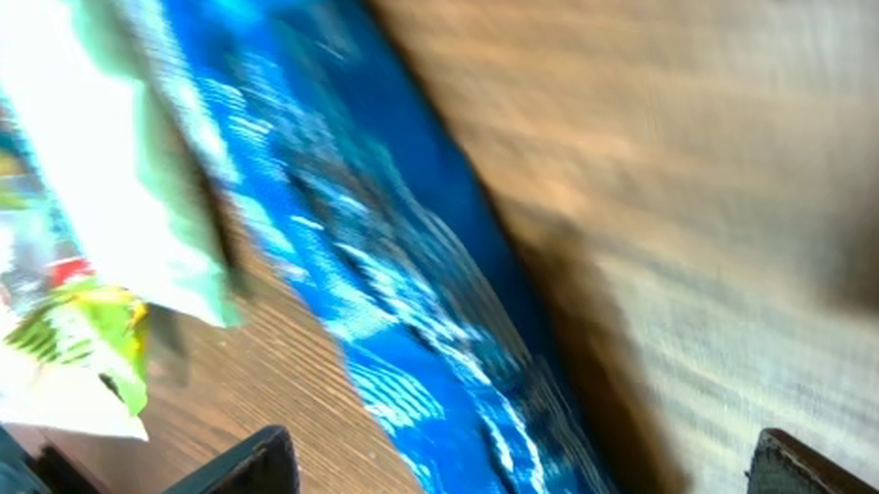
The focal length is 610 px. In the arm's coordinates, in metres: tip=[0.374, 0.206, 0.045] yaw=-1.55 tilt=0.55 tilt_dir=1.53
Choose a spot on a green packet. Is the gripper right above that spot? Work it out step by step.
Green packet: at (40, 32)
Where the gripper would land: (640, 321)
Gap right in the picture: about -0.165 m
Gap up in the picture: about 0.055 m
Picture right, in the arm's axes = (cos(yaw), sin(yaw)) = (cos(-1.55), sin(-1.55)) = (0.021, -1.000)
Picture up, in the arm's axes = (-sin(yaw), cos(yaw)) = (1.000, 0.021)
Move = gap right * picture right + gap up * picture up = -0.165 * (0.021, -1.000) + 0.055 * (1.000, 0.021) = (0.052, 0.166) m
Target = tip + move = (0.374, 0.206) + (0.052, 0.166) = (0.426, 0.372) m
Distance to move = sqrt(0.052^2 + 0.166^2) = 0.174 m
Lined up (within 0.02 m)? 0.174 >= 0.02, so no
